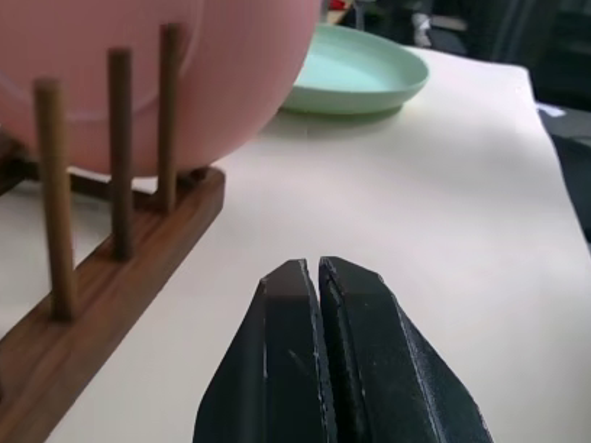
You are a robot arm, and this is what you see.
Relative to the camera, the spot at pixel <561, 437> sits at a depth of 8 inches.
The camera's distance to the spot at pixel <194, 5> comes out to 8 inches.
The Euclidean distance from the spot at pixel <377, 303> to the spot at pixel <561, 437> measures 6 inches.
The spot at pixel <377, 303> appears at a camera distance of 3 inches.
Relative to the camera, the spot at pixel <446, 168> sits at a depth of 15 inches.
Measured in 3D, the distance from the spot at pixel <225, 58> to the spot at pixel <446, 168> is 8 inches.
